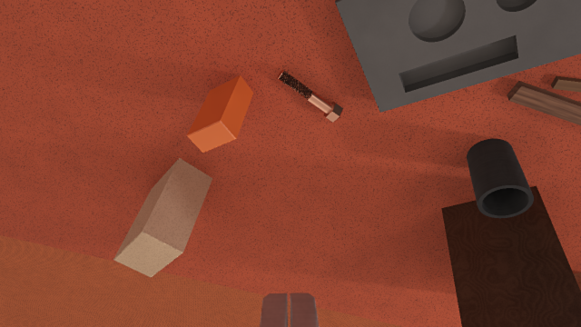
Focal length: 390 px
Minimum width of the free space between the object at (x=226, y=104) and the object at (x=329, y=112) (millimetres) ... 32 millimeters
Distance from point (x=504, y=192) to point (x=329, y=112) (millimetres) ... 177 millimeters
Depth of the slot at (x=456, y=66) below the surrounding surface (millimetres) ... 10 millimeters
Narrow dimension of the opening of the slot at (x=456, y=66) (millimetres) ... 19 millimeters
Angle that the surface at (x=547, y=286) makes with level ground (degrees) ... 90 deg
